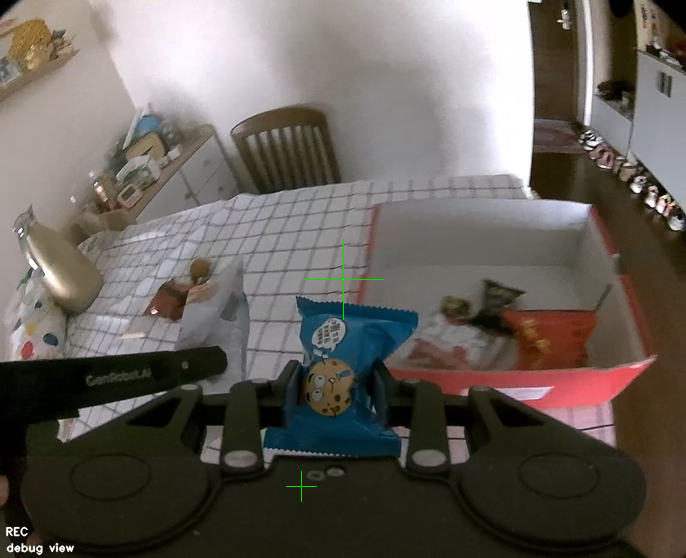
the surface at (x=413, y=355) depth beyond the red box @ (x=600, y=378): 135 millimeters
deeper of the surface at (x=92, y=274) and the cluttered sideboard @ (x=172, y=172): The cluttered sideboard @ (x=172, y=172)
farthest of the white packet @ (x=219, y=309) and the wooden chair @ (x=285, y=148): The wooden chair
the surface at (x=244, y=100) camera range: 1070 millimeters
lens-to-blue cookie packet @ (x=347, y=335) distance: 130 millimeters
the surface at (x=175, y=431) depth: 63 millimeters
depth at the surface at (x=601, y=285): 267 millimeters
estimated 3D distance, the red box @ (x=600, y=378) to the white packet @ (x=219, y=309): 295 millimeters
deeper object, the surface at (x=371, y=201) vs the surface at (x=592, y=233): The surface at (x=371, y=201)
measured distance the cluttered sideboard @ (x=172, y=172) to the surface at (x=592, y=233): 1182 millimeters
